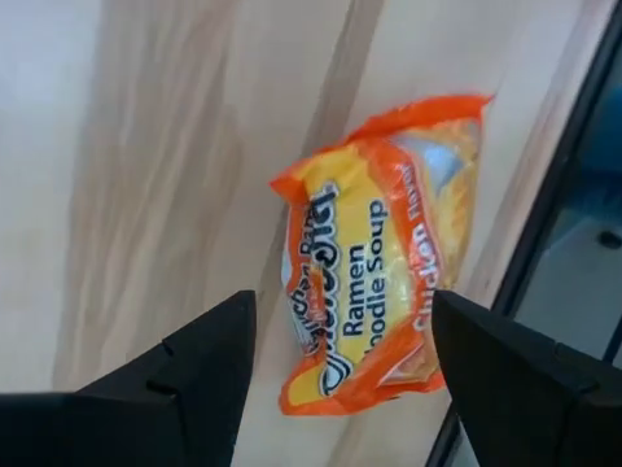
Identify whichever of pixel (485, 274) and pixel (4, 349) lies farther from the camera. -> pixel (485, 274)
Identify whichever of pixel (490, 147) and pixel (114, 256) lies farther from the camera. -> pixel (490, 147)
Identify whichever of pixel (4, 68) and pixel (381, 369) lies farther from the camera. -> pixel (381, 369)
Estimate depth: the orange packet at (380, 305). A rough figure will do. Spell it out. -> one hundred seventy-four millimetres
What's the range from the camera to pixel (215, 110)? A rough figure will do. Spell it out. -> one hundred seventy-seven millimetres
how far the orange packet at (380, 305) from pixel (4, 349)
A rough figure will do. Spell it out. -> one hundred fifty-seven millimetres
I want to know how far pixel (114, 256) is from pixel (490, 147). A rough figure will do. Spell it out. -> two hundred two millimetres
